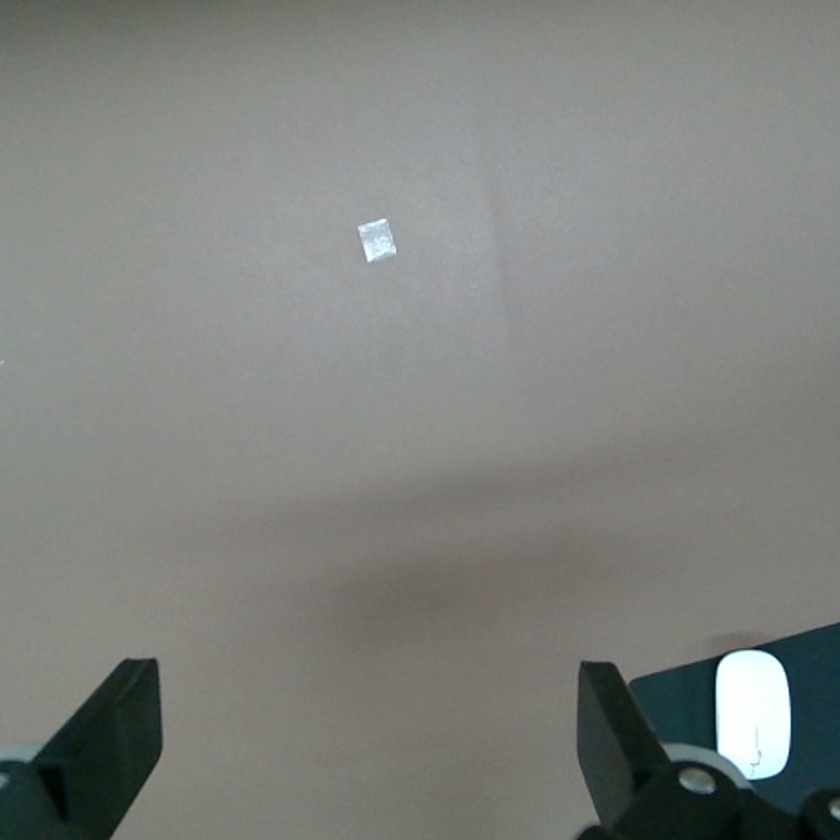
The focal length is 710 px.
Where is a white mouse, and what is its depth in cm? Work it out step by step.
Position in the image: (751, 676)
Edge pixels: (753, 651), (753, 778)
Size in the image = 778 - 651 = 127 px
Physical size ~ 10.5 cm
Depth = focal length * physical size / size in the image = 710 * 10.5 / 127 = 58.7 cm
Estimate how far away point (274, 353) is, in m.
0.576
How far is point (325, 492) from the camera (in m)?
0.586
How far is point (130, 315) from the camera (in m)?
0.576
